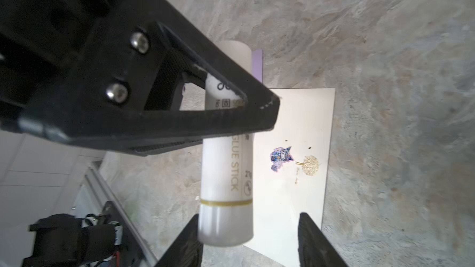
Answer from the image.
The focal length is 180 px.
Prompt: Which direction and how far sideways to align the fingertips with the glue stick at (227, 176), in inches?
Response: Left by 0.3 inches

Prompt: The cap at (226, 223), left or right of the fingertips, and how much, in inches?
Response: Left by 0.3 inches

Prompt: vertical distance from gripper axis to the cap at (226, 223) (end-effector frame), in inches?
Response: Up by 0.7 inches

